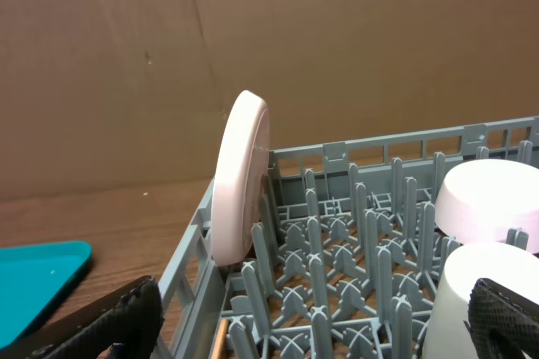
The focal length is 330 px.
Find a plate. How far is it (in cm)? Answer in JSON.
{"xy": [241, 174], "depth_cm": 26.2}
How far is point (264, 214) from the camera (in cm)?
34.2
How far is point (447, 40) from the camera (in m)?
0.540
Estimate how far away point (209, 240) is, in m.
0.303
